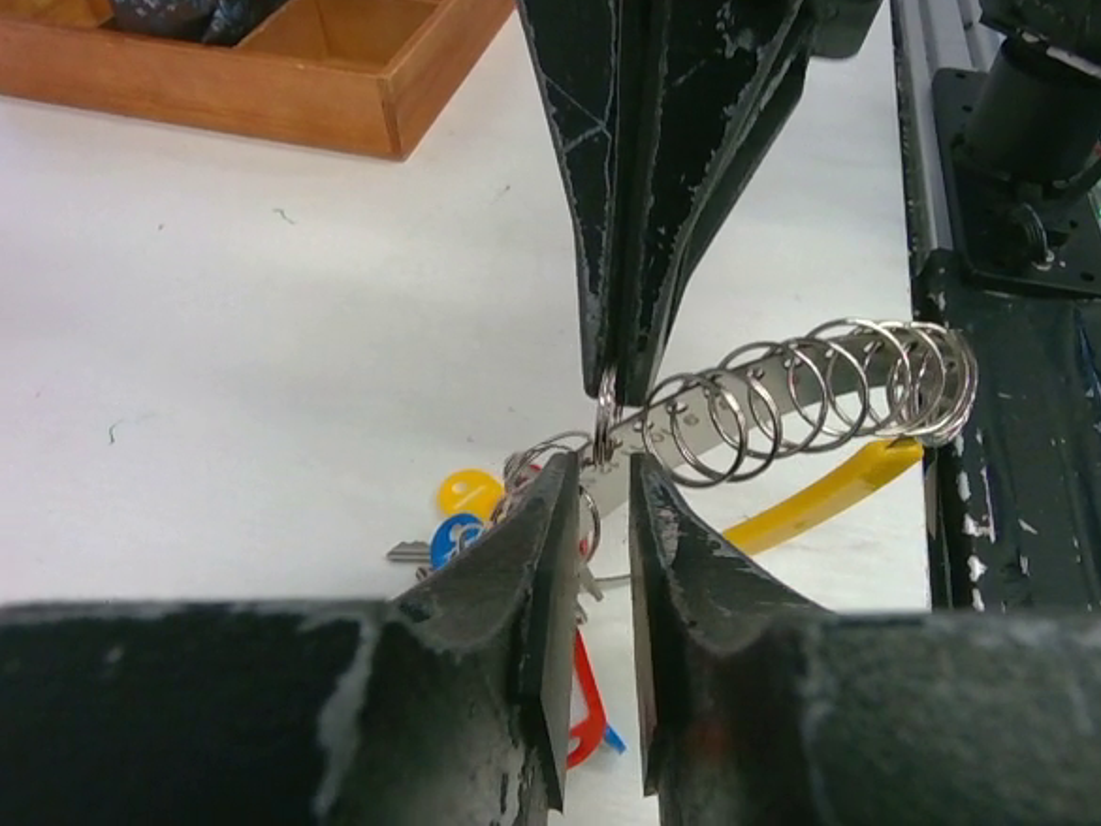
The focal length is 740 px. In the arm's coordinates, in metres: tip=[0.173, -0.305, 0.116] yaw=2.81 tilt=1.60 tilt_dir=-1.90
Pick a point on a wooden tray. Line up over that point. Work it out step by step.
Wooden tray: at (411, 12)
Where the gripper would land: (602, 467)
Error right in the picture ≈ -0.113 m
Error up in the picture ≈ 0.355 m
Picture right, in the arm's axes = (cos(yaw), sin(yaw)) = (cos(2.81), sin(2.81)) = (-0.946, 0.326)
Picture up, in the arm's axes = (-sin(yaw), cos(yaw)) = (-0.326, -0.946)
Move = error right × picture right + error up × picture up = -0.113 × (-0.946, 0.326) + 0.355 × (-0.326, -0.946) = (-0.009, -0.373) m
Target = tip + move = (0.173, -0.305) + (-0.009, -0.373) = (0.164, -0.678) m
Distance to move = √((-0.009)² + (-0.373)²) = 0.373 m
Already lined up (within 0.02 m)? 0.373 ≥ 0.02, so no
